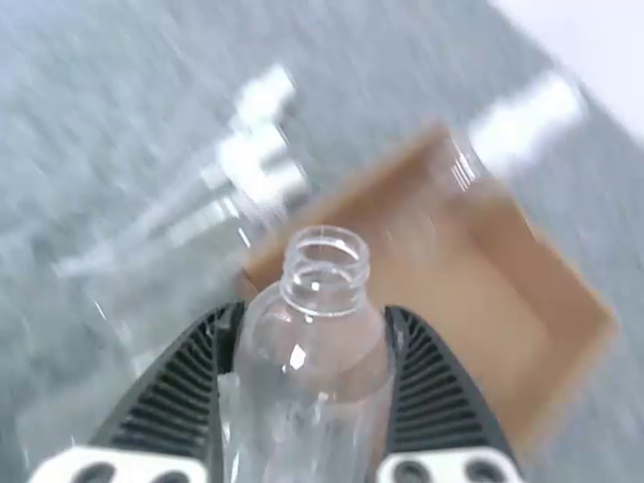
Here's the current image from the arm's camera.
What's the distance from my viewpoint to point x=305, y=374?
Roughly 11.3 cm.
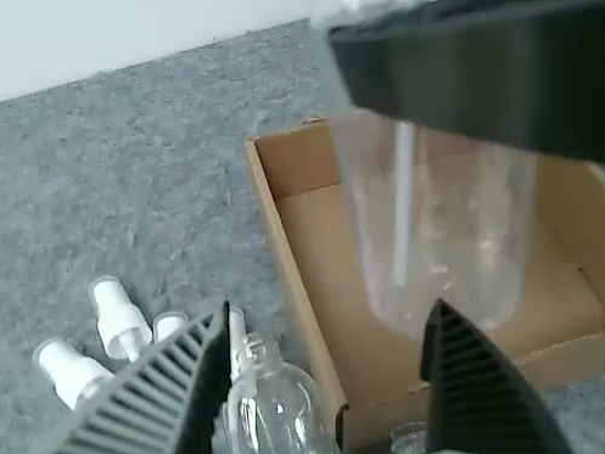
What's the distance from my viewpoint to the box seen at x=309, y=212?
Roughly 34.0 cm.
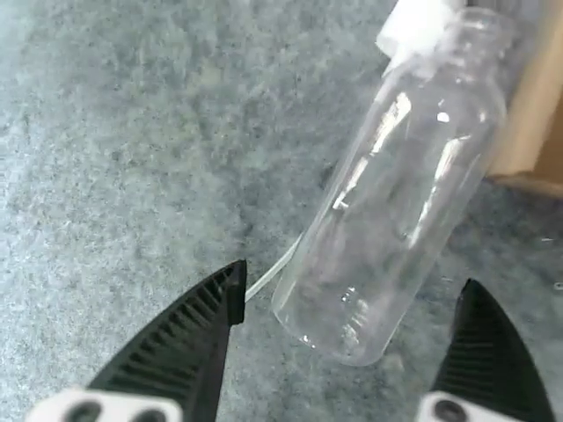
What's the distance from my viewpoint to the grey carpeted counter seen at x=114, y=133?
Roughly 21.6 cm.
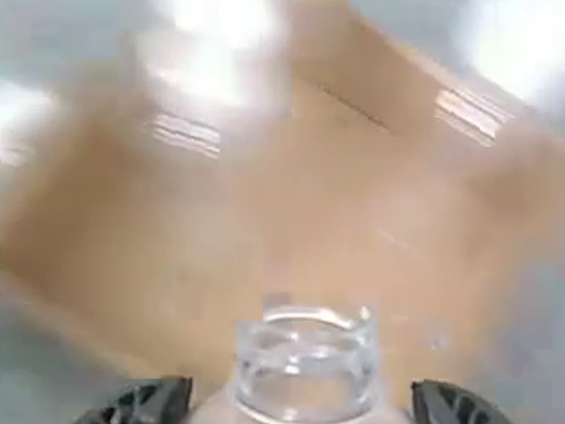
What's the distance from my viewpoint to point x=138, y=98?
Roughly 37.0 cm.
